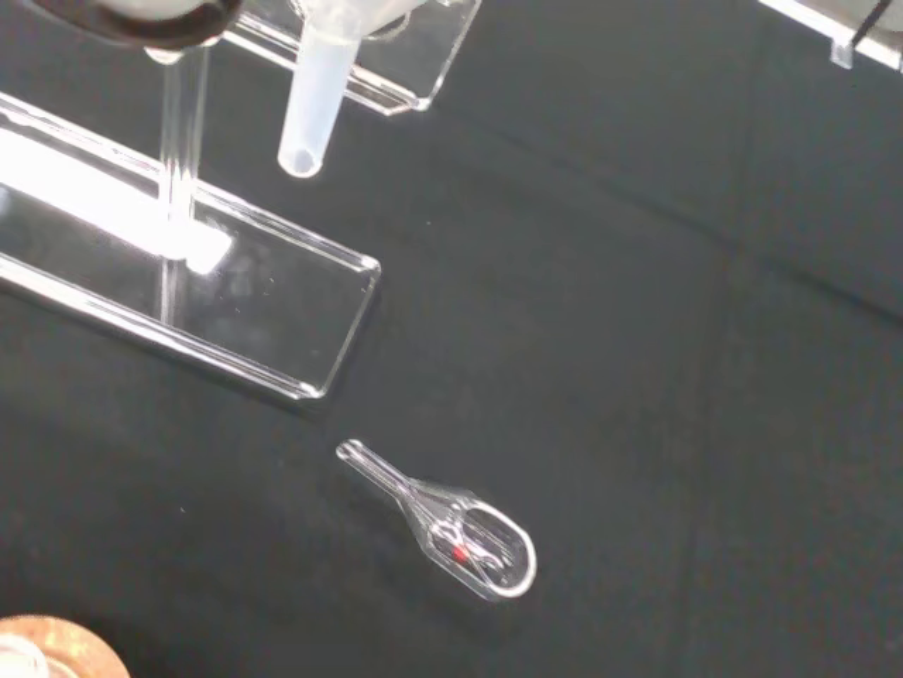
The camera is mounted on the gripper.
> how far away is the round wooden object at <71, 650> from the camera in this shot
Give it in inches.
12.3 in
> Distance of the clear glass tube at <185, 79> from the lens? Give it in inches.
13.9 in
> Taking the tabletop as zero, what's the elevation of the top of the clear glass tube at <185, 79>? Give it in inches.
5.1 in
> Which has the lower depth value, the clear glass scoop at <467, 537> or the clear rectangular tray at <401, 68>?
the clear rectangular tray
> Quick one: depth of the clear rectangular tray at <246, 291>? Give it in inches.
17.8 in
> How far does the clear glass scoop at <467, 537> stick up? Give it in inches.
0.7 in
